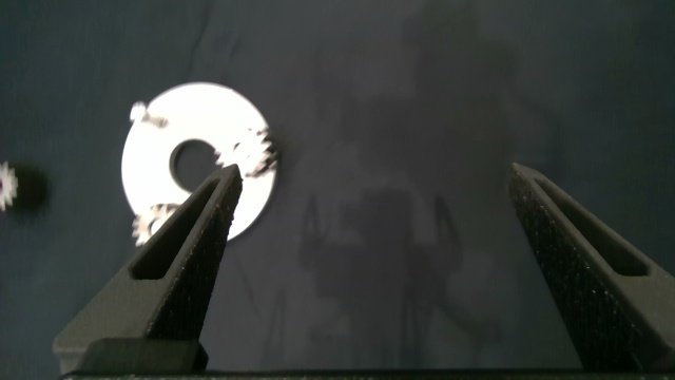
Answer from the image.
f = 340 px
How distant is the spot at pixel x=560, y=73 from the disc near x=158, y=158? Answer: 34.4 cm
How far off is the disc near x=158, y=158 from whoever took this picture? Answer: 30.1 cm
Checking: how far is the spot at pixel x=506, y=293 from my camera right now? Answer: 27.6 cm
How far away does the spot at pixel x=560, y=73 sit from the point where this was shot? Answer: 27.1 cm
Tell me whether the spot at pixel x=179, y=239 is closer to the camera than the spot at pixel x=653, y=156. Reply YES or NO. Answer: YES
